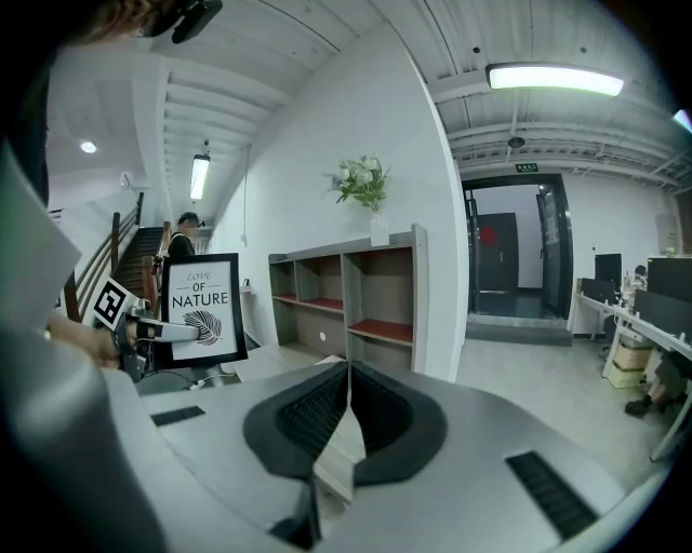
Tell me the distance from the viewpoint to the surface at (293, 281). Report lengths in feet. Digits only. 3.4
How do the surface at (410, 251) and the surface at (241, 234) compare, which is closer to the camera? surface at (410, 251)
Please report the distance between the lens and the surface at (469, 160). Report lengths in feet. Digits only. 6.7
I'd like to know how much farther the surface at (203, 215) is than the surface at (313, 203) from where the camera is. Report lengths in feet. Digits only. 6.4
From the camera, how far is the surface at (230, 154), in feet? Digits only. 5.5
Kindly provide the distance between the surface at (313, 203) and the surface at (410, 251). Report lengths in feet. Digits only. 2.0
